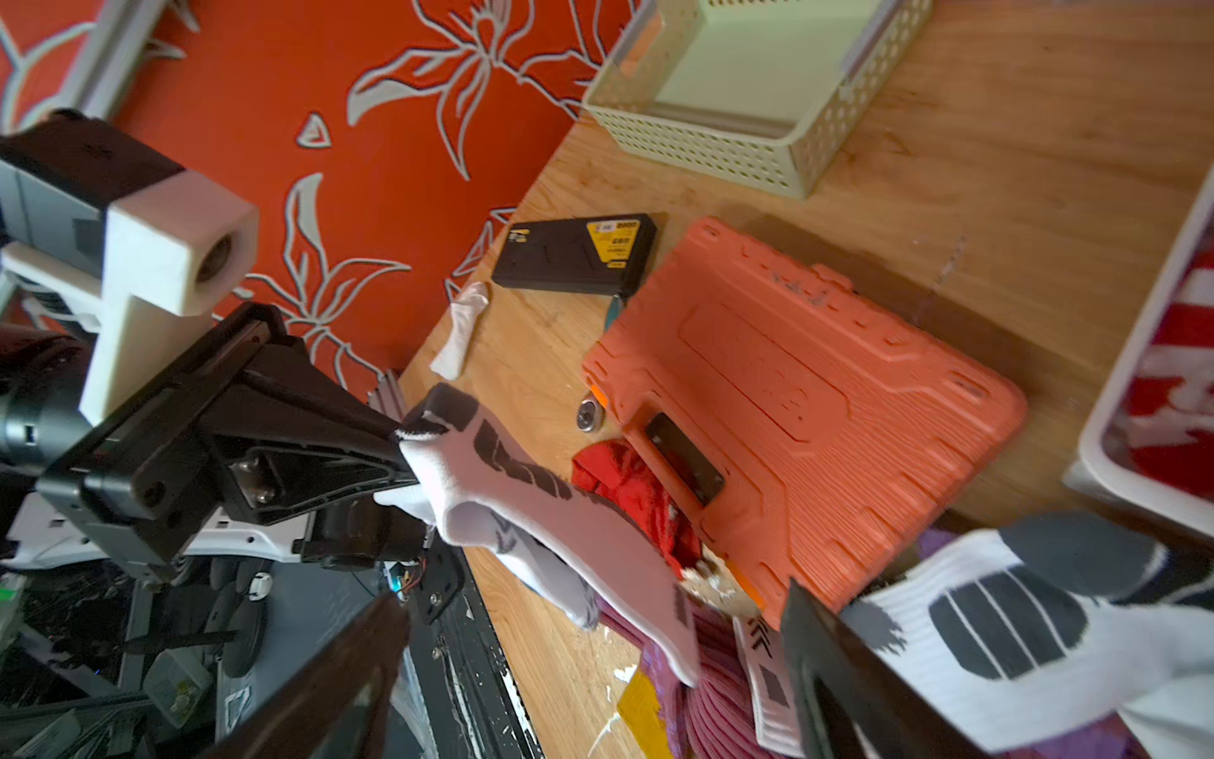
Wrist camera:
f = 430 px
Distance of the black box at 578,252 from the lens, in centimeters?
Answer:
About 52.4 cm from the camera.
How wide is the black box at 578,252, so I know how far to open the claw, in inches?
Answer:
The black box at 578,252: about 3.8 in.
